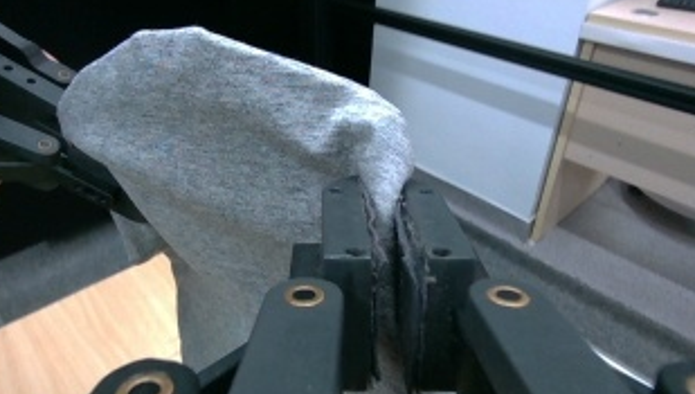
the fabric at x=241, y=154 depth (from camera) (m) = 0.11
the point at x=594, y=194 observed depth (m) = 1.84
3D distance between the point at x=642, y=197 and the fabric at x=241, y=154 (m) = 2.04
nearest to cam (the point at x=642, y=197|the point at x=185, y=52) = point at x=185, y=52
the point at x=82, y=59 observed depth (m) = 1.29
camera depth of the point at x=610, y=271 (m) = 1.50
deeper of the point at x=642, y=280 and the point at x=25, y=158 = point at x=642, y=280
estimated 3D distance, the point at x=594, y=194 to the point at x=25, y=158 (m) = 1.97
